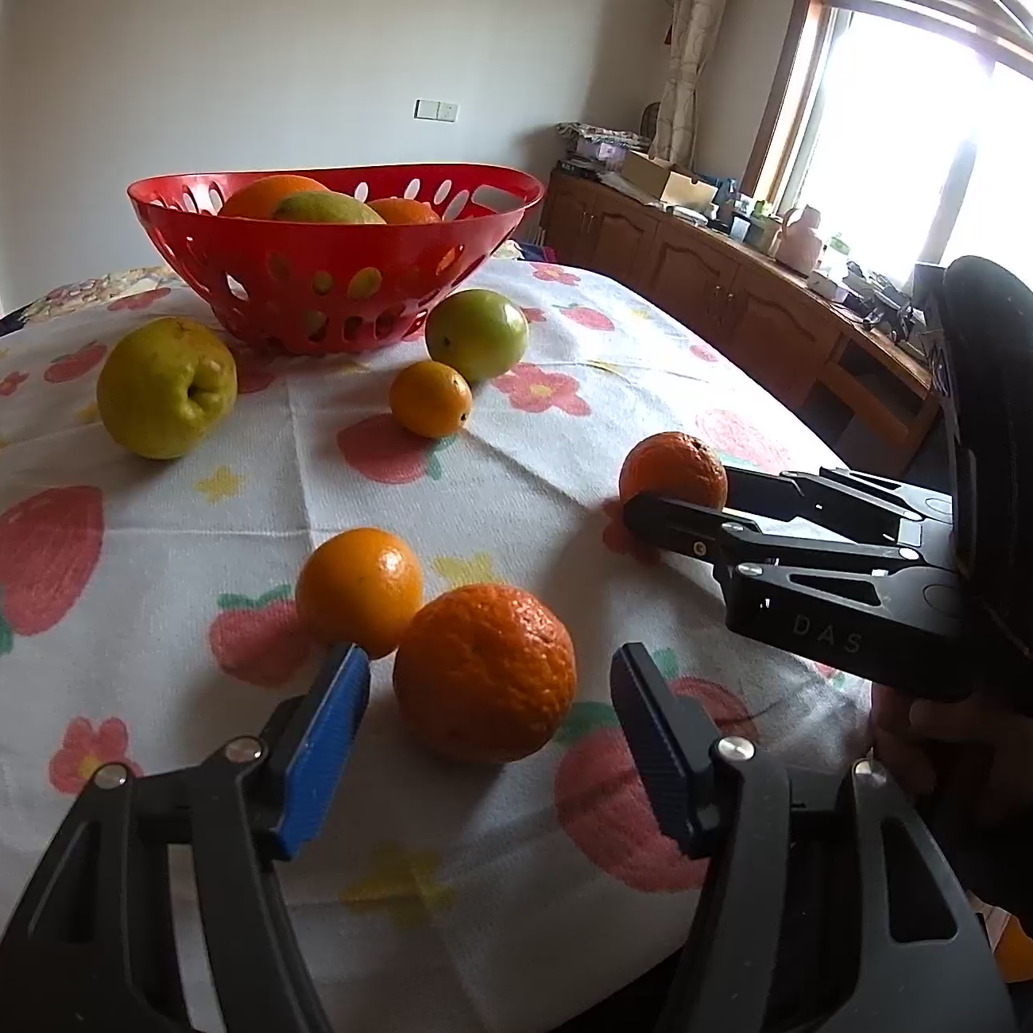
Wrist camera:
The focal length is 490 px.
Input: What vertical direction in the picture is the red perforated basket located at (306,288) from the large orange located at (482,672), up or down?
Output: up
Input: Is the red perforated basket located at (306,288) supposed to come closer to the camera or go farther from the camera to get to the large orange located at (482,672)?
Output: closer
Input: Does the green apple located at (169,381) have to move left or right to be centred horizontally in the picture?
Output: right
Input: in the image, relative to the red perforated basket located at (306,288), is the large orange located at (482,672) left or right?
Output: right
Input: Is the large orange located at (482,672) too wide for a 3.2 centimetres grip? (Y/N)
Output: Y
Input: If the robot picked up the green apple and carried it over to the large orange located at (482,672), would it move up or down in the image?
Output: down
